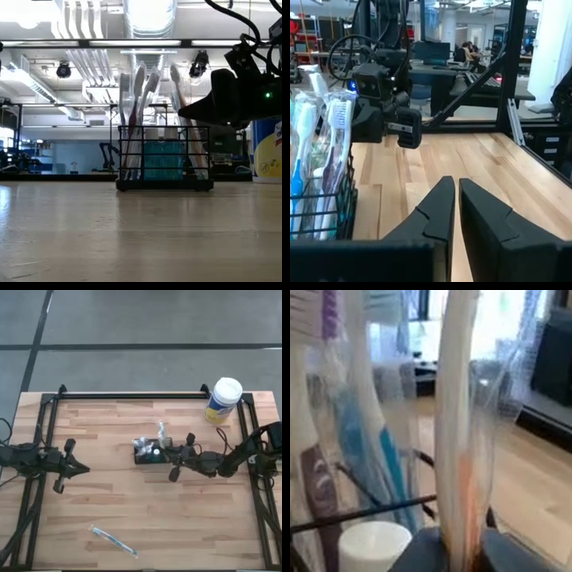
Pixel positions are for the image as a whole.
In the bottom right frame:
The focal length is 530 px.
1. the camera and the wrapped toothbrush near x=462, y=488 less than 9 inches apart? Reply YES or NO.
YES
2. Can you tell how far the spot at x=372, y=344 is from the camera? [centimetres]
I'd say 16.1 centimetres.
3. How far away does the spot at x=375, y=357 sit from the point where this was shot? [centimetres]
About 16.3 centimetres.
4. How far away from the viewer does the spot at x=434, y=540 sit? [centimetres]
About 9.7 centimetres from the camera.
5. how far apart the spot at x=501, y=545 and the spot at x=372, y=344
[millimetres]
The distance is about 86 millimetres.
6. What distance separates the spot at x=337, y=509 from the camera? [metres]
Around 0.171 metres.
